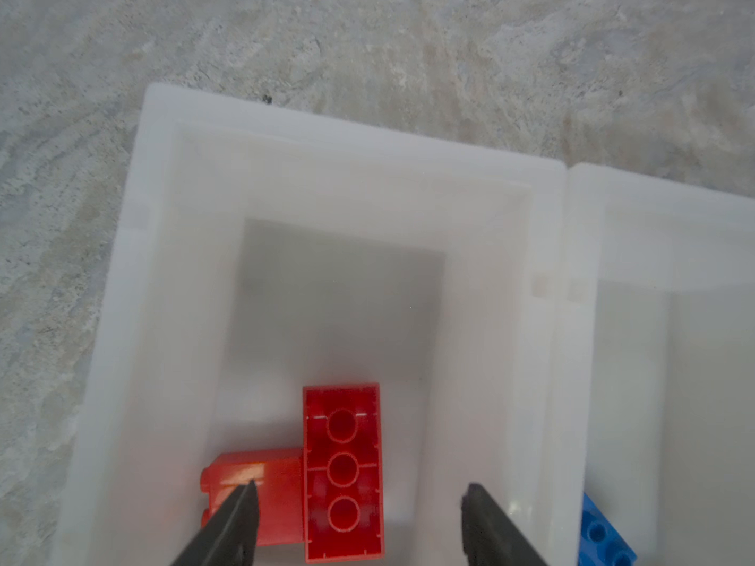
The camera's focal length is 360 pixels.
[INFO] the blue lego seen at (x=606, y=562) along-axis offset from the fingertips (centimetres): 2.3
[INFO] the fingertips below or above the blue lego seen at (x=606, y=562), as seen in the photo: above
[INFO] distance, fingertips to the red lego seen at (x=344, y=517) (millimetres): 59
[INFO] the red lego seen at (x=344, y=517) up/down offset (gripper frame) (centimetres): down 5.1
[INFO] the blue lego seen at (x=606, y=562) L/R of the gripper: right
